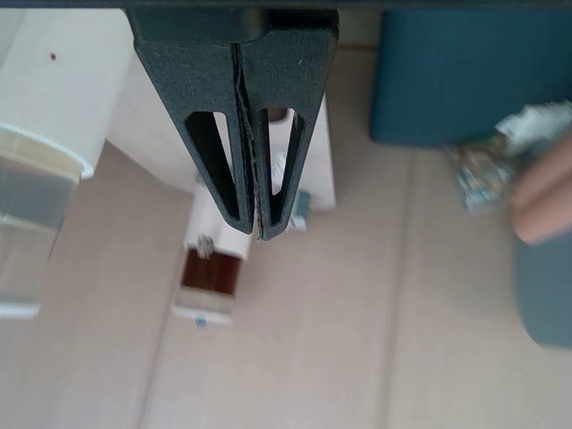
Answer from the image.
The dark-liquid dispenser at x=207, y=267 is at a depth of 1.157 m.
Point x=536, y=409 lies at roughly 1.071 m from the camera.
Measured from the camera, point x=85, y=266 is 1.525 m away.
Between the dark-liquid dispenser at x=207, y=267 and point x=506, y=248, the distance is 0.969 m.
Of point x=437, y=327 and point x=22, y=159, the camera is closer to point x=22, y=159.
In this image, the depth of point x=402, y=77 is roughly 1.043 m.
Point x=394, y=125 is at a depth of 1.297 m.
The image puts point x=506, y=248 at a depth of 1.249 m.
